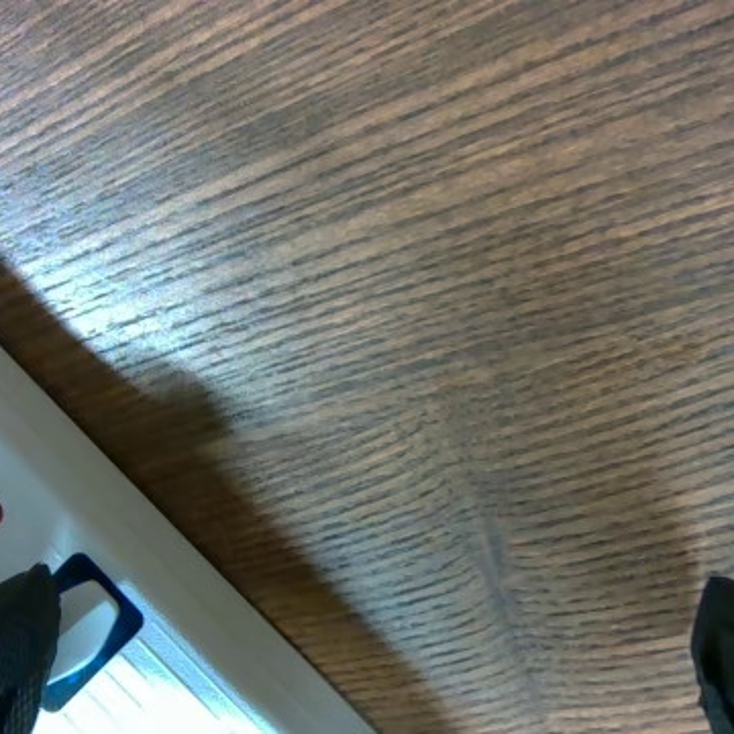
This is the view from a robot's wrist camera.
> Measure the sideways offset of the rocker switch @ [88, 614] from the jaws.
left: 44 millimeters
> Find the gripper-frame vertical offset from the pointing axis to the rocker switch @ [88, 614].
down: 5 millimeters
